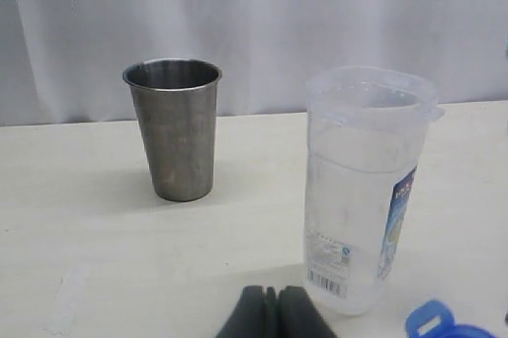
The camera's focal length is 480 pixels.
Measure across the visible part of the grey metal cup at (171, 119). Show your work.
Real span ~ 14.0 cm
Edge pixels: (171, 59), (171, 200)
Span in pixels = 200 - 59 = 141 px
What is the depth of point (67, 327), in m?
0.352
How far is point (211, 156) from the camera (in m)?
0.492
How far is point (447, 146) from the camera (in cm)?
61.9
